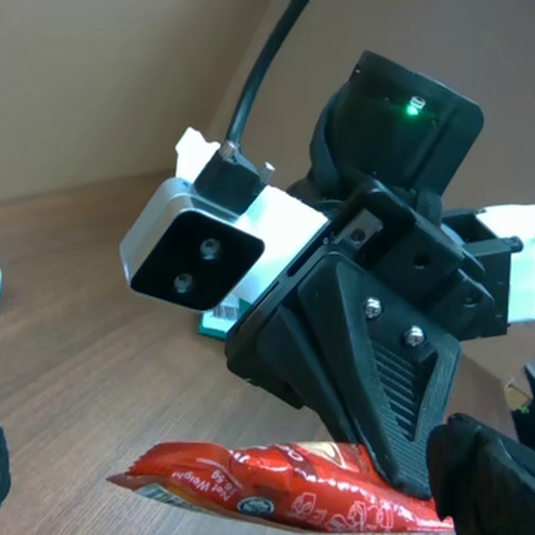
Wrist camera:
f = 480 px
The horizontal offset in the image from the tool tip to the red sachet at (x=311, y=488) is 0.021 m to the right.
